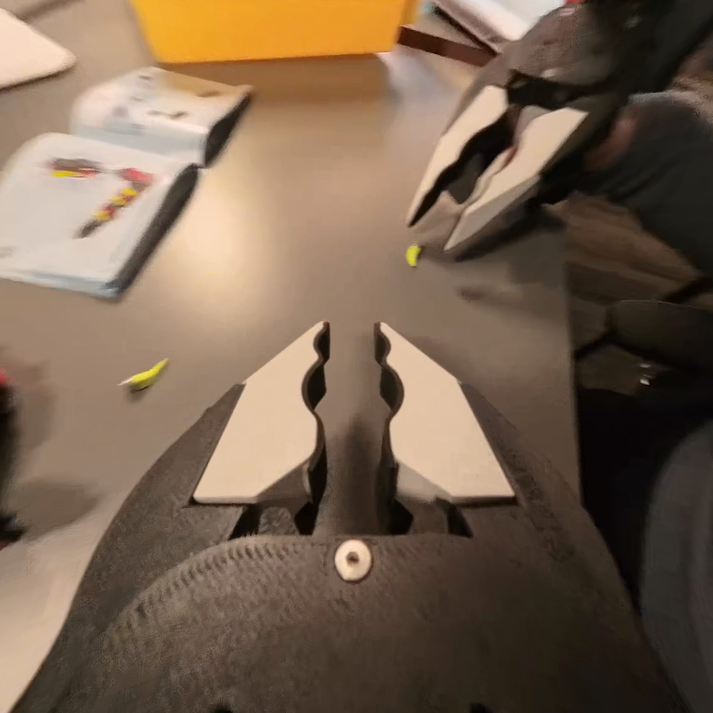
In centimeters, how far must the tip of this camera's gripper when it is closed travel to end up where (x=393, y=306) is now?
6.5

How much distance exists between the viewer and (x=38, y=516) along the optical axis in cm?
13.2

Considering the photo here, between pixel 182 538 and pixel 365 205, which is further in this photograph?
pixel 365 205

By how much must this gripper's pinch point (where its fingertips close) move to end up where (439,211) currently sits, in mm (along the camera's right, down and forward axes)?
(72, -111, 108)

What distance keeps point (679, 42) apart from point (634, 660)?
105.9cm

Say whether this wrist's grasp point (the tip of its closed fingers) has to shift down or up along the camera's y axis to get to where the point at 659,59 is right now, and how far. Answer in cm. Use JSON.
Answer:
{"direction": "up", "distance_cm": 59.5}

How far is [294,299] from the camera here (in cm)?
20.1

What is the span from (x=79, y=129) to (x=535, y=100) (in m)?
0.344

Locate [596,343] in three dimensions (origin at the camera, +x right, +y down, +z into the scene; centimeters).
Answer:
(61.6, -3.4, 76.7)

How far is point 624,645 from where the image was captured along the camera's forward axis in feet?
0.146

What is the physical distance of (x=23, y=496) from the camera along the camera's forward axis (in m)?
0.135

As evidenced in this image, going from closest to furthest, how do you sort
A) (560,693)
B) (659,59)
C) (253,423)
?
(560,693)
(253,423)
(659,59)

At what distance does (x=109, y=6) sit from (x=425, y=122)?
0.395 metres

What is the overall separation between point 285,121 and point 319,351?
0.951 ft

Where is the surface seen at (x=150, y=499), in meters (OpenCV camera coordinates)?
(-0.043, 0.030, 0.062)

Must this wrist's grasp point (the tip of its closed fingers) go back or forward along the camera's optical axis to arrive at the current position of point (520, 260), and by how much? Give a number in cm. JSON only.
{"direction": "forward", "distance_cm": 9.3}

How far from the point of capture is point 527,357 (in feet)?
0.668

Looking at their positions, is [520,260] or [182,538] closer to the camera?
[182,538]

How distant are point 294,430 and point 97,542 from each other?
0.126m

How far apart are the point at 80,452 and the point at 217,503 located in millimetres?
135

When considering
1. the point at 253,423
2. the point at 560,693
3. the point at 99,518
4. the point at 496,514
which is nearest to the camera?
the point at 560,693

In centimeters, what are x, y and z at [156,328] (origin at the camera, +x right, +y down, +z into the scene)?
(-12.0, -1.7, 17.9)

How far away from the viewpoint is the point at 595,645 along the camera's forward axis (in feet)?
0.136

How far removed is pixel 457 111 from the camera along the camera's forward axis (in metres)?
0.213

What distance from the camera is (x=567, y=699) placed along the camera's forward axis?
3.7 centimetres

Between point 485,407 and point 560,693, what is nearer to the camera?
point 560,693

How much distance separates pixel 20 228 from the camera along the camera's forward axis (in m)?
0.192
